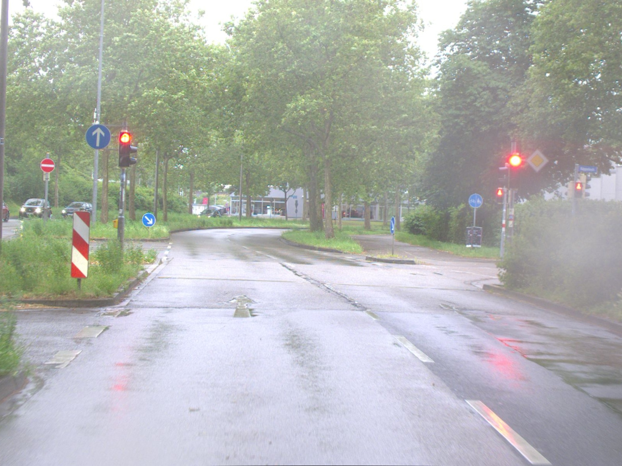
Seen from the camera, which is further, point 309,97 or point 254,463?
point 309,97

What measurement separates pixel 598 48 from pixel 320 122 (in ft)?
64.4

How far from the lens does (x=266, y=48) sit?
63190 mm

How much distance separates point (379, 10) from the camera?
66403 millimetres

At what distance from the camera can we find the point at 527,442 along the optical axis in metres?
8.93

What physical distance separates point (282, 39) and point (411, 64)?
1579cm

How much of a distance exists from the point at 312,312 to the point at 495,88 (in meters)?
48.0

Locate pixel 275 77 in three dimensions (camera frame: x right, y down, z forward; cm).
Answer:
(-167, -722, 6231)

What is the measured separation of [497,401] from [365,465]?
9.91 feet

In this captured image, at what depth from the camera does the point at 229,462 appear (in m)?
8.18

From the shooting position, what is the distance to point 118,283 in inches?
820

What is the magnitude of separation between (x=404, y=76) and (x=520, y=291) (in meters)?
42.5

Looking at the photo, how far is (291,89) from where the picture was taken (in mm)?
63588

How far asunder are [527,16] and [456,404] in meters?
60.2

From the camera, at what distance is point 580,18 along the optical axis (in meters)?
53.9

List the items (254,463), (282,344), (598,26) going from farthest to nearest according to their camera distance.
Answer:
(598,26)
(282,344)
(254,463)

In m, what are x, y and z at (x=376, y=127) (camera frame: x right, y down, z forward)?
(3.07, -4.96, 62.95)

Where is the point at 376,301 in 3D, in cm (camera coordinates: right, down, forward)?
(110, 115, 2238)

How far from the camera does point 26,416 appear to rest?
10.9 meters

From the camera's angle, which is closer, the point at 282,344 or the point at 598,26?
the point at 282,344

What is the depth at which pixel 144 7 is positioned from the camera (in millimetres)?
64716

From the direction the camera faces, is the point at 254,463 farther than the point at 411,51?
No

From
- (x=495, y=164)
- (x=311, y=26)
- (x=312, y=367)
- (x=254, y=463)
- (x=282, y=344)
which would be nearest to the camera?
(x=254, y=463)
